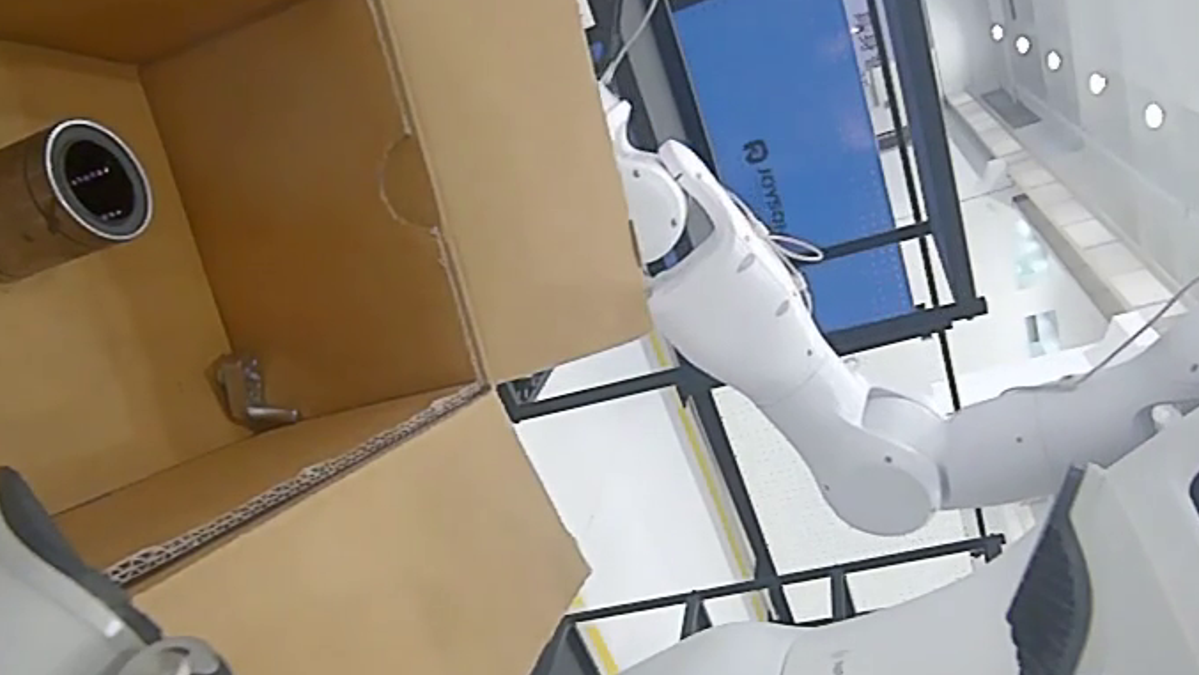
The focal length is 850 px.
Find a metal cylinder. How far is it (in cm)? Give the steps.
Location: (66, 192)
Endpoints: (16, 142), (62, 261)
Apparent span = sqrt((62 - 16)^2 + (261 - 142)^2) = 128 px
Actual span: about 4.8 cm
Distance = focal length * actual span / apparent span = 850 * 4.8 / 128 = 31.9 cm
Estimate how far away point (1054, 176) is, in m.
5.92
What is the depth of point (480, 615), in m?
0.37
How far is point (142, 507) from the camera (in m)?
0.33
